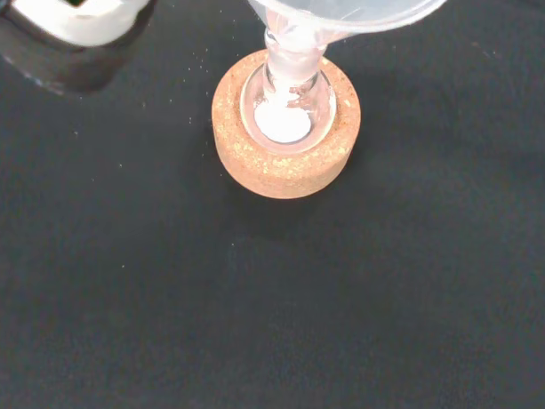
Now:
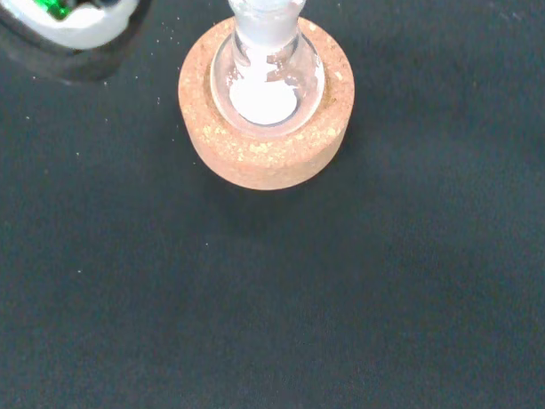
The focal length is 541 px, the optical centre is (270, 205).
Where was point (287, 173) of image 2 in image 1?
[303, 185]
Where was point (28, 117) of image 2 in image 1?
[76, 132]
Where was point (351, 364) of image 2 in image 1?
[357, 348]
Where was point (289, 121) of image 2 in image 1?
[305, 140]
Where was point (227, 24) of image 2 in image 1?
[252, 57]
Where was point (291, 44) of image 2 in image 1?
[312, 78]
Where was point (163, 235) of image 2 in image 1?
[195, 236]
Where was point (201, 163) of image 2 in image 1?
[227, 175]
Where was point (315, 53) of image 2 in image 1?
[329, 84]
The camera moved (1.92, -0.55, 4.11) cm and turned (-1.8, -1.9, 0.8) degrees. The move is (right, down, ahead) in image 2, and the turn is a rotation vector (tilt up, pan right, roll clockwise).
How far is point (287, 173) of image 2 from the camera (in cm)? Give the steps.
In image 1: (303, 185)
Lens distortion: small
With the camera's turn undone = (303, 185) rotated by (1.8, 1.9, -0.8) degrees = (321, 167)
Disparity in x = 321 - 287 = 34 px
Pixels from centre = 321 - 270 = 51 px
Depth = (focal length * move right - pixels from centre * move ahead) / disparity = (541 * 1.92 - 51 * 4.11) / 34 = (1038.72 - 209.61) / 34 = 829.11 / 34 = 24.4 cm
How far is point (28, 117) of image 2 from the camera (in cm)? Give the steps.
In image 1: (76, 132)
Lens distortion: small
With the camera's turn undone = (76, 132) rotated by (1.8, 1.9, -0.8) degrees = (94, 118)
Disparity in x = 94 - 28 = 66 px
Pixels from centre = 94 - 270 = -176 px
Depth = (focal length * move right - pixels from centre * move ahead) / disparity = (541 * 1.92 - (-176) * 4.11) / 66 = (1038.72 - (-723.36)) / 66 = 1762.08 / 66 = 26.7 cm
